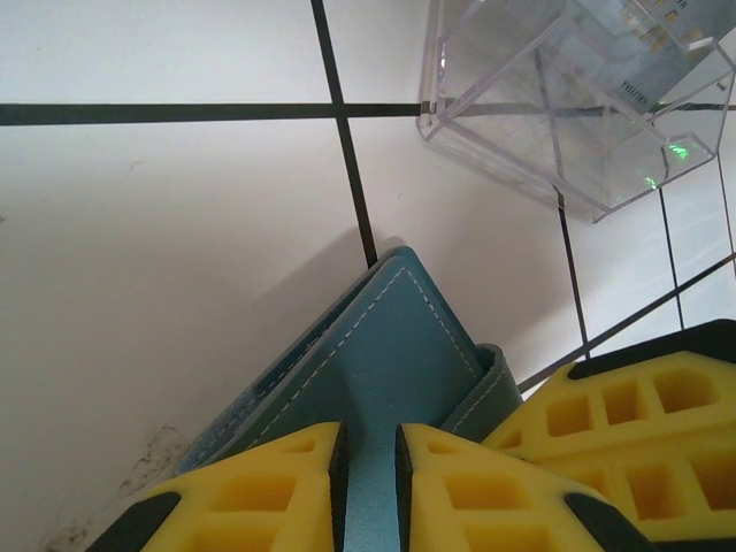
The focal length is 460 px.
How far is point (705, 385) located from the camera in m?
0.091

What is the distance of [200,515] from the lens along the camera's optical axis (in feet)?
0.190

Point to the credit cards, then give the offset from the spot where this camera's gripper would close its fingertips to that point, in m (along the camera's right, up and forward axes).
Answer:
(644,58), offset (0.102, 0.116, 0.073)

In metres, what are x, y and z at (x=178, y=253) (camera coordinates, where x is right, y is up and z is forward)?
(-0.040, 0.005, 0.098)

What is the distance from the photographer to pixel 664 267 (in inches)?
9.44

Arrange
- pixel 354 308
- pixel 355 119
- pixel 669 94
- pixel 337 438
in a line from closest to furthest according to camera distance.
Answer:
pixel 337 438
pixel 354 308
pixel 355 119
pixel 669 94

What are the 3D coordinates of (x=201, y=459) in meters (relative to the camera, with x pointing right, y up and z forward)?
(-0.033, -0.037, 0.092)

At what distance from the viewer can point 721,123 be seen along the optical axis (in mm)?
307

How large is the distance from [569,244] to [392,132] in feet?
0.318

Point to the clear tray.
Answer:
(496, 128)

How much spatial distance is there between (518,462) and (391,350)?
0.043 meters

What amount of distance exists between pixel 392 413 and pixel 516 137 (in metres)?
0.116

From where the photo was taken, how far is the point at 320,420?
0.316 ft

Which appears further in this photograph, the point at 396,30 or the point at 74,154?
the point at 396,30

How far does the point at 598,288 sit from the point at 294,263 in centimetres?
14.7

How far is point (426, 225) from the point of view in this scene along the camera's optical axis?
5.54 inches

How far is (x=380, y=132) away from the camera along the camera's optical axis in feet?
0.434

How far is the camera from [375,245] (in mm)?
129

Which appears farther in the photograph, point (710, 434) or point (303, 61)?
point (303, 61)
